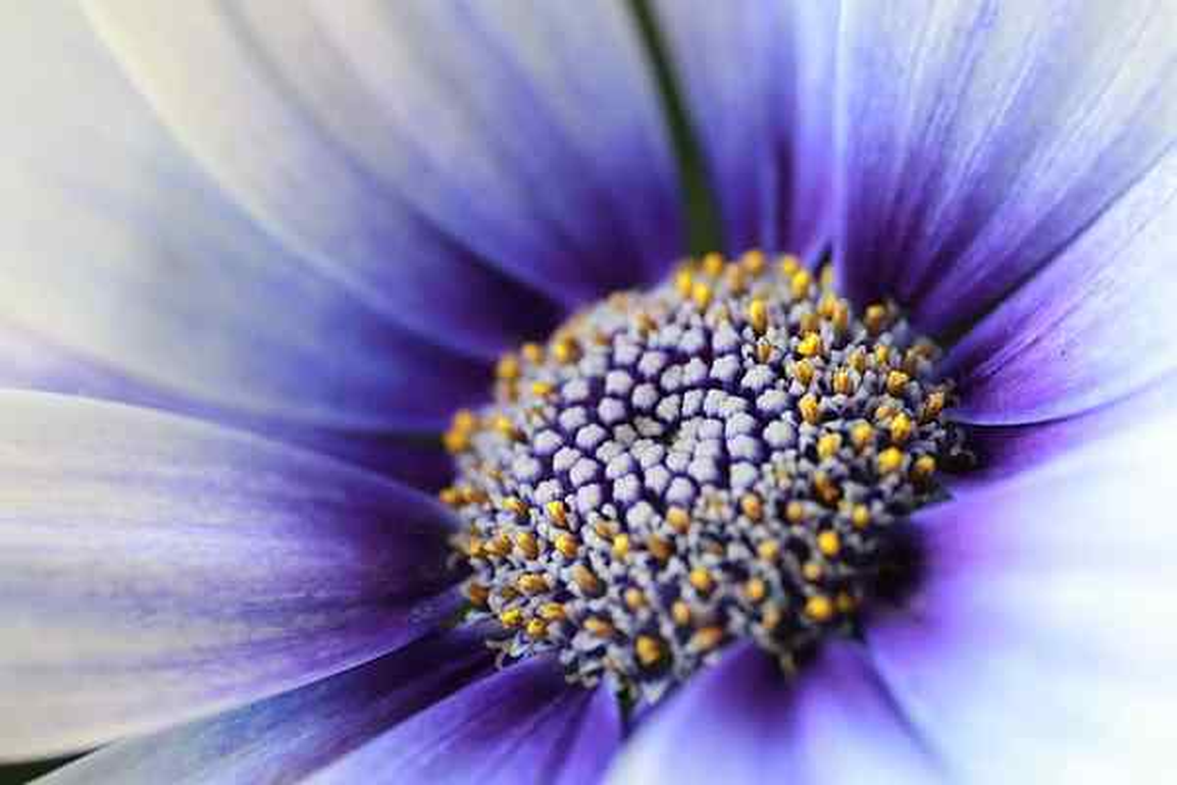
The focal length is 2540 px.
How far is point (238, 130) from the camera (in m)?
0.074
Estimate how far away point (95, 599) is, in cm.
6.5
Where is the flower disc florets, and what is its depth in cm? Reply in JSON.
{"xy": [697, 471], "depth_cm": 6.6}
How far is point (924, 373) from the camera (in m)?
0.069
